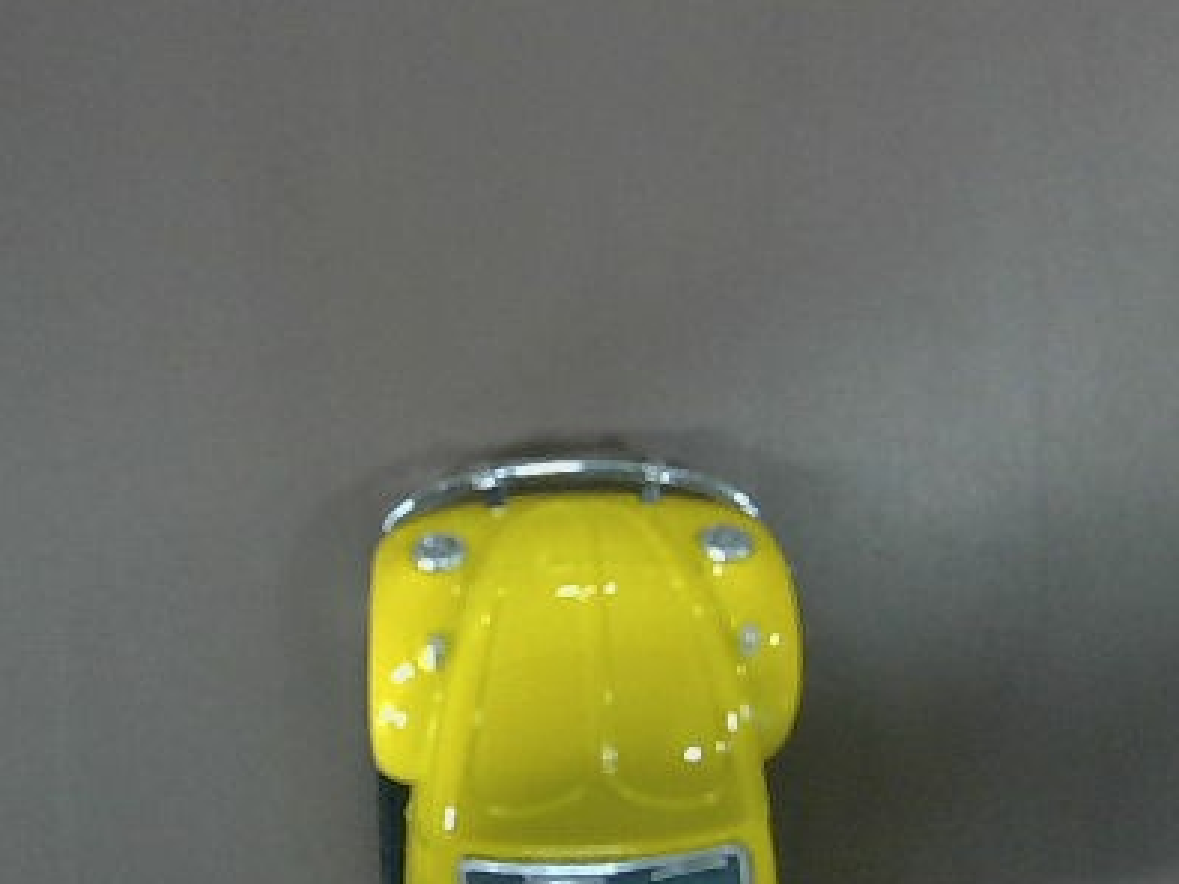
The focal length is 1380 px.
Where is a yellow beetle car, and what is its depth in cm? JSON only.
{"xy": [583, 619], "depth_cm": 15.0}
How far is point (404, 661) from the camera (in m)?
0.15
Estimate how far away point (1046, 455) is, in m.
0.17
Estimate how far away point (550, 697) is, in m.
0.15
